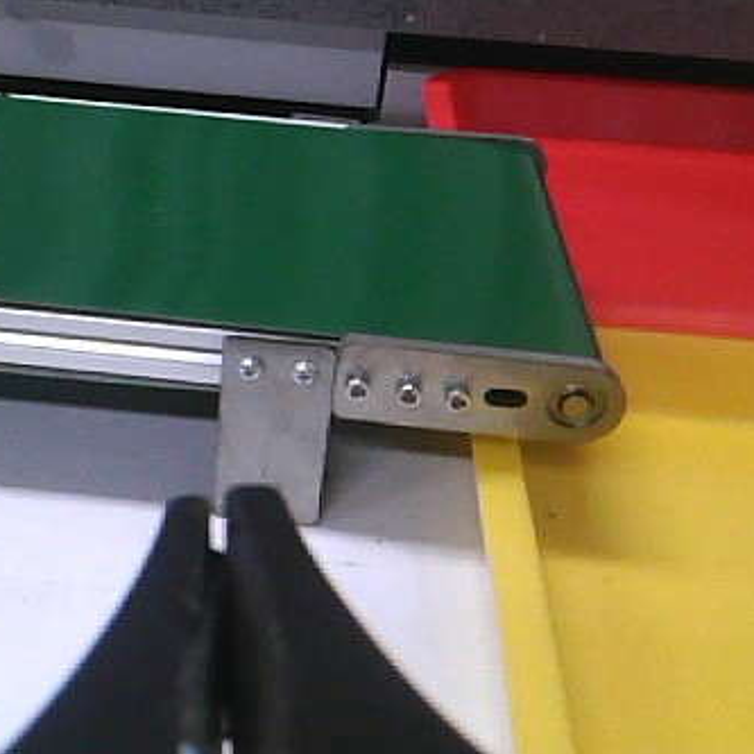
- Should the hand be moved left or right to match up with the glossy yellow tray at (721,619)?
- The glossy yellow tray at (721,619)? right.
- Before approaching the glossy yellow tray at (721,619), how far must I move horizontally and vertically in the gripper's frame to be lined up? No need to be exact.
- The gripper should go 14 cm right and 14 cm down.
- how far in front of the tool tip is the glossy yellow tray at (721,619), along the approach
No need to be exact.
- About 17 cm along the axis.
